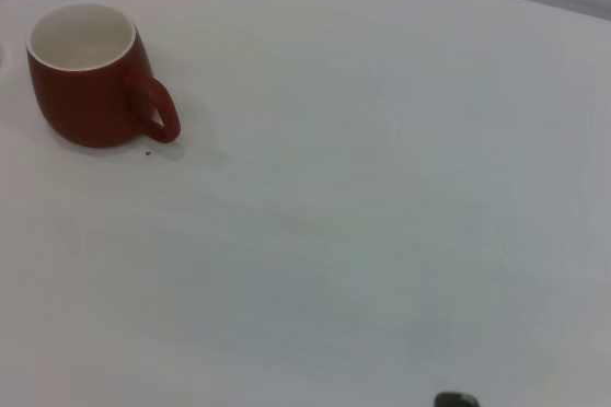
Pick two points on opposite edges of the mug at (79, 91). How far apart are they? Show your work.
Actual size ≈ 9.3 cm
Edge pixels: (42, 110), (147, 58)
Size in the image = √((147 − 42)² + (110 − 58)²) = 117 px
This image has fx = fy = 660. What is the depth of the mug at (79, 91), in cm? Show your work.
Depth = focal length × actual size ÷ size in the image = 660 × 9.3 ÷ 117 = 52.5 cm
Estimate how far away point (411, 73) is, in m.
0.648
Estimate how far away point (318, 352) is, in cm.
49.2
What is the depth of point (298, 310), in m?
0.508
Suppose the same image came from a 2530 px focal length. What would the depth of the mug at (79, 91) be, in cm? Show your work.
Depth = focal length × actual size ÷ size in the image = 2530 × 9.3 ÷ 117 = 201.1 cm
